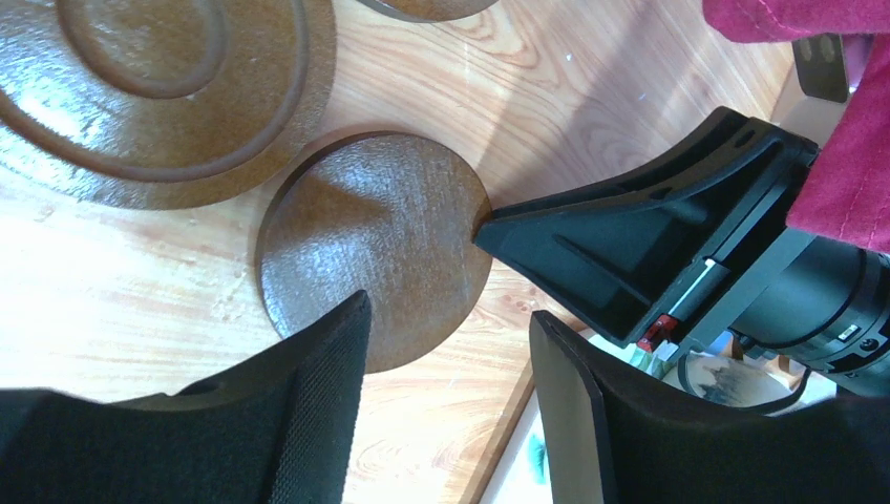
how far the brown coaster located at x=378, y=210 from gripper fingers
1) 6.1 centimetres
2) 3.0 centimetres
1)
